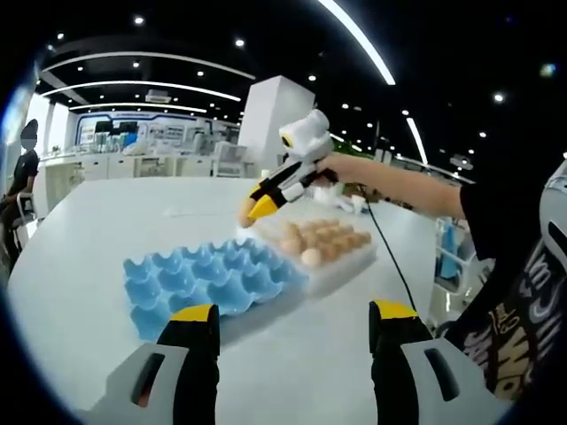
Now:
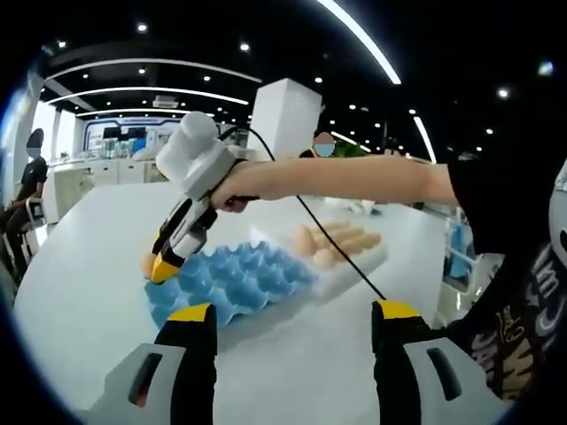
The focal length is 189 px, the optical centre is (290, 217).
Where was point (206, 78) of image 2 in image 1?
[200, 73]
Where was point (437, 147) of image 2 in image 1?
[428, 148]
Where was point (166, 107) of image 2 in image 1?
[158, 102]
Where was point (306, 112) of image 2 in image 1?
[298, 110]
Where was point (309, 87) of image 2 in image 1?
[302, 85]
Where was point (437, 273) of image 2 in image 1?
[429, 273]
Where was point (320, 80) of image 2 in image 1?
[313, 78]
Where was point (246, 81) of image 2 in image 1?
[240, 77]
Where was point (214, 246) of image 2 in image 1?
[199, 243]
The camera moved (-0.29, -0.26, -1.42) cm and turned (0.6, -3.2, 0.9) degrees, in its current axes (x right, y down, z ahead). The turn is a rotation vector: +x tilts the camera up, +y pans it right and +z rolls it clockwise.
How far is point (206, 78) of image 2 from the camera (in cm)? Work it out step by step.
In image 1: (200, 73)
Lens distortion: too large to triangulate
Estimated depth ≈ 327.9 cm
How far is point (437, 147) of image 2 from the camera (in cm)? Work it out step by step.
In image 1: (428, 148)
Lens distortion: too large to triangulate
Estimated depth ≈ 404.9 cm
